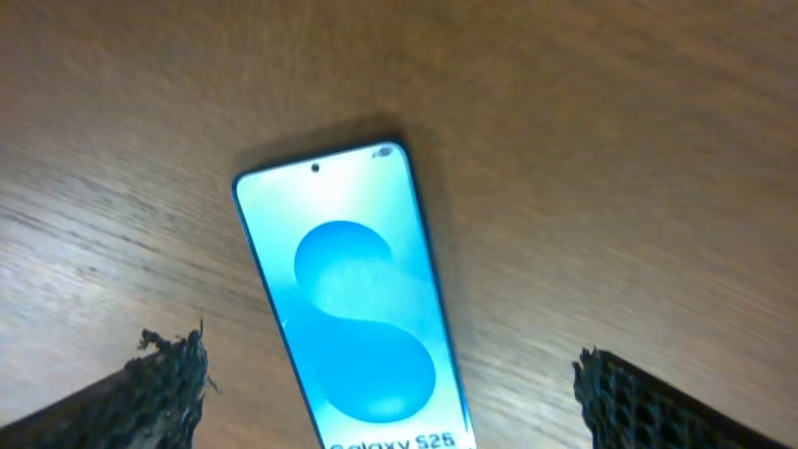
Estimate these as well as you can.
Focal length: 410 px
Is the phone @ <331, 216> within 4cm of the gripper's line of approach?
[a] No
[b] Yes
[b]
